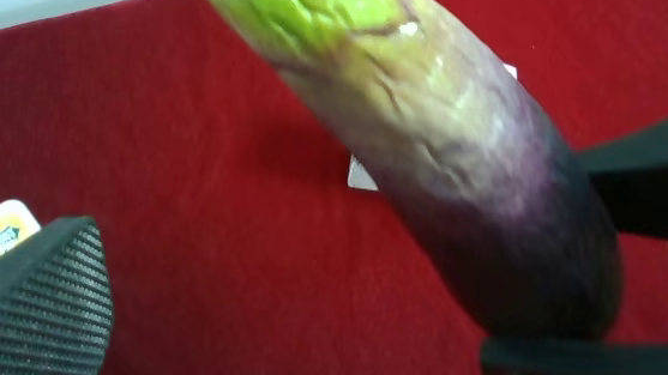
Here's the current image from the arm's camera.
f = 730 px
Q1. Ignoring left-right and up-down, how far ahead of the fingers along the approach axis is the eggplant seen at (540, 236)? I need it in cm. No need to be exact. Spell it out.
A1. Three centimetres.

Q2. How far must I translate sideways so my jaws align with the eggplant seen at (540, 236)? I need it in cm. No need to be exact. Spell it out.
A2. Three centimetres right.

